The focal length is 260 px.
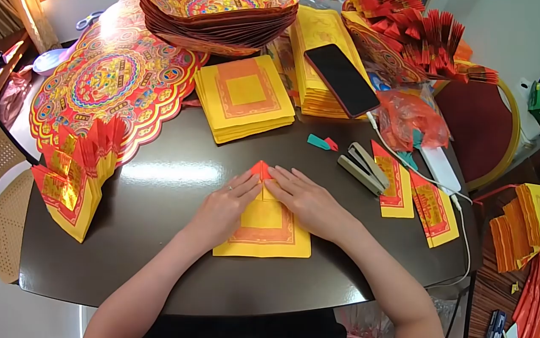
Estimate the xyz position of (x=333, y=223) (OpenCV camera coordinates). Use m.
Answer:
(0.096, 0.081, 0.381)

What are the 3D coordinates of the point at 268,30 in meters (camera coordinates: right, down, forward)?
(-0.001, -0.285, 0.488)

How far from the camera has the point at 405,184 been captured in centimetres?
48.9

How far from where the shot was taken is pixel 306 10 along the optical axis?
60.8 centimetres

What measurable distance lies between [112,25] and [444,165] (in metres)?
1.839

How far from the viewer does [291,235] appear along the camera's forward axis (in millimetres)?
419

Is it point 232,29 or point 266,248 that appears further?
point 232,29

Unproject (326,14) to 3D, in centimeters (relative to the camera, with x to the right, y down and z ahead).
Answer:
(16.1, -43.1, 62.6)

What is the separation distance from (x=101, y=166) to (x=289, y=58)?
48.4cm

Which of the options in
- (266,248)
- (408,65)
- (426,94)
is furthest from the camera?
(426,94)

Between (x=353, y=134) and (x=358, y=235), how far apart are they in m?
0.245

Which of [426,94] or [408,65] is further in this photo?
[426,94]

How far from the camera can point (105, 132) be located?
1.391ft

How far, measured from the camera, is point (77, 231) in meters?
0.359

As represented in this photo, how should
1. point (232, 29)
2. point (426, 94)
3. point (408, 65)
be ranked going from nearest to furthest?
point (232, 29) → point (408, 65) → point (426, 94)

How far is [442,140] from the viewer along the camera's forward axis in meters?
0.498

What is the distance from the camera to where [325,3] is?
30.51 inches

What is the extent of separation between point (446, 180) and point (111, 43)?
93.3cm

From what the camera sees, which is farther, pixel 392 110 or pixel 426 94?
pixel 426 94

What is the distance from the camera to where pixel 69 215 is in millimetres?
361

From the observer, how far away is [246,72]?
538 mm

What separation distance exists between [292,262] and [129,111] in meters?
0.442

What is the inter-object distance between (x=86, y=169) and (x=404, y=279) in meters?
0.535
